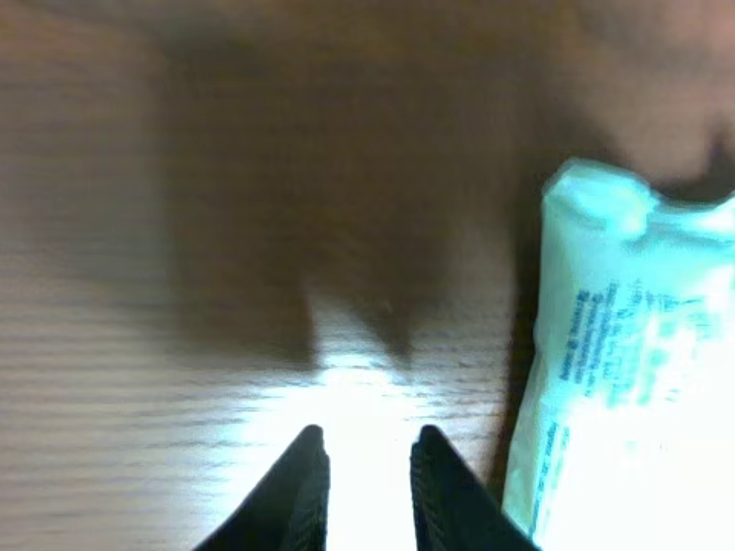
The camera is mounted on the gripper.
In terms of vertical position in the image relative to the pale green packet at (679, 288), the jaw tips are further down.
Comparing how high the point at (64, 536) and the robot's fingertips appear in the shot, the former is lower.
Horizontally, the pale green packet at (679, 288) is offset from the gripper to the right.
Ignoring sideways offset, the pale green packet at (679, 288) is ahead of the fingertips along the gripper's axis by 14 mm.
